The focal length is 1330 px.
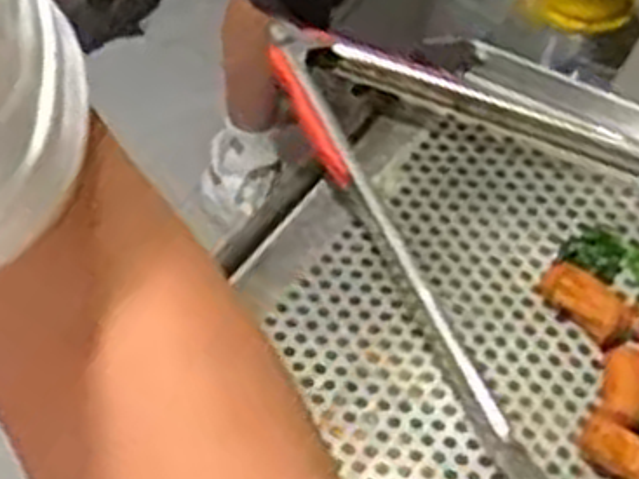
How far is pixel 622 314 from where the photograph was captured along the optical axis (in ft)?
2.124

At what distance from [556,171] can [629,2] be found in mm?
637

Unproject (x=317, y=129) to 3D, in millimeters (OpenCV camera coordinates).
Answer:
(-1, -57, 693)

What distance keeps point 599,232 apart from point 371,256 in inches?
4.65

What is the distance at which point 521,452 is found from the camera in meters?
0.597

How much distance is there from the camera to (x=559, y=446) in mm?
601

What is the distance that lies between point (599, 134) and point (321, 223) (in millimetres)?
159

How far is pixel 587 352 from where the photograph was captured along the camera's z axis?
0.640 m

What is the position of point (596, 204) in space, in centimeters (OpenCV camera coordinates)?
(14.6, -1.9, 71.1)

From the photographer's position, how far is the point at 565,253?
0.681 m

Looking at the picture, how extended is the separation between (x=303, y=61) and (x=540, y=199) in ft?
0.478

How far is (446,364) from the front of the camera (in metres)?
0.631

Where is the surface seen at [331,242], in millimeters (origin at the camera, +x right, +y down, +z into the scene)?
(6, 2, 686)

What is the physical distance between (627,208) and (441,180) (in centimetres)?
9.9

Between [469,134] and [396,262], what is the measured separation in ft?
0.339

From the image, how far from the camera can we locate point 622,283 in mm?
670

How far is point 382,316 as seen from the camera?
661 millimetres

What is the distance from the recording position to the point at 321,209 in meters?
0.701
